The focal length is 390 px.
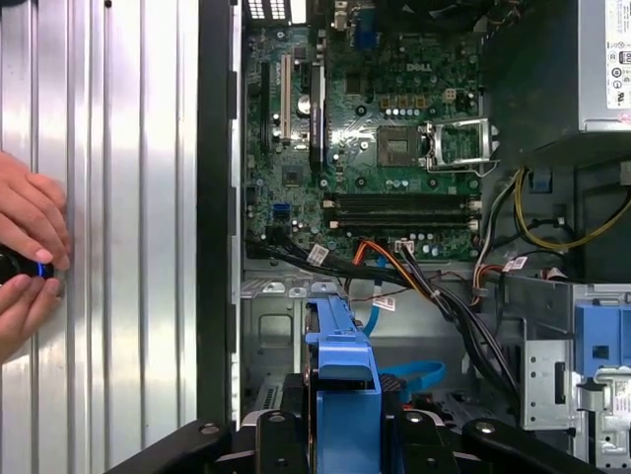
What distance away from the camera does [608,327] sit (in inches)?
9.97

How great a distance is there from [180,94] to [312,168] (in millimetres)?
185

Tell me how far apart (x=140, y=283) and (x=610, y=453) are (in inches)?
17.03

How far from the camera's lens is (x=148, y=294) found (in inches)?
16.67

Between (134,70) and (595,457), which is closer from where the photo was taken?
(595,457)

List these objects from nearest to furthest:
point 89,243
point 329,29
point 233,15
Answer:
point 233,15, point 329,29, point 89,243

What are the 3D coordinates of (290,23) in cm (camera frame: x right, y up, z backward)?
(-2.4, 22.6, -40.4)

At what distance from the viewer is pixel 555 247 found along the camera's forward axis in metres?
0.363

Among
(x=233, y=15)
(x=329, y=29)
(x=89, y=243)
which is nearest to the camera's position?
(x=233, y=15)

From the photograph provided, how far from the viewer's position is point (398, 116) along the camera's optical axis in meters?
0.407

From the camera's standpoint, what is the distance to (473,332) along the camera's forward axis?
32.0 cm

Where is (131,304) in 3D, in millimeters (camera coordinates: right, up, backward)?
(-197, -69, -423)

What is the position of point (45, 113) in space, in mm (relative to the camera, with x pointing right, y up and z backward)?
(-294, 141, -425)

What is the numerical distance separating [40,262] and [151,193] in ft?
0.406

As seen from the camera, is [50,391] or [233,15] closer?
[233,15]

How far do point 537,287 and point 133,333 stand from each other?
15.50 inches

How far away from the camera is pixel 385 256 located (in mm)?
363

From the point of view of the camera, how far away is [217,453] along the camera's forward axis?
10.3 cm

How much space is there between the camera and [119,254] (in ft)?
1.391

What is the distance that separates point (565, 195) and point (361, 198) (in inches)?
8.81

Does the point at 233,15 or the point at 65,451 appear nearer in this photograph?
the point at 233,15

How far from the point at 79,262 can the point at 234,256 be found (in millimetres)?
263

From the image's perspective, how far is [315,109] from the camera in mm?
338
